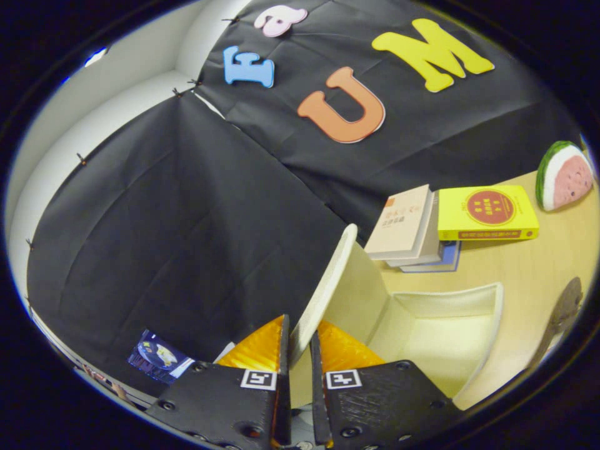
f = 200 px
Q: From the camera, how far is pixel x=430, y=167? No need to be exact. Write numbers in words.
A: Sixty-two centimetres
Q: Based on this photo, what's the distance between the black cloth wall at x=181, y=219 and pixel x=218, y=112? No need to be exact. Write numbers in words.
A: Seventy-four centimetres
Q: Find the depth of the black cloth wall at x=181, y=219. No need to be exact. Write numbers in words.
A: Seventy-nine centimetres
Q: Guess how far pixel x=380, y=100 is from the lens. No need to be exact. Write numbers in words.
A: Fifty-five centimetres
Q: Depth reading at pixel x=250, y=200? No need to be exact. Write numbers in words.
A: Ninety-four centimetres
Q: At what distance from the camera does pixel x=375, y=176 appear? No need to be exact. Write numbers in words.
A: Eighty centimetres
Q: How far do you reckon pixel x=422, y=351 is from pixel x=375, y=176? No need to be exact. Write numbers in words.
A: Seventy-six centimetres
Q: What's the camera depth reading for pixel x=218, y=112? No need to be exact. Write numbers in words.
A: Ninety-four centimetres
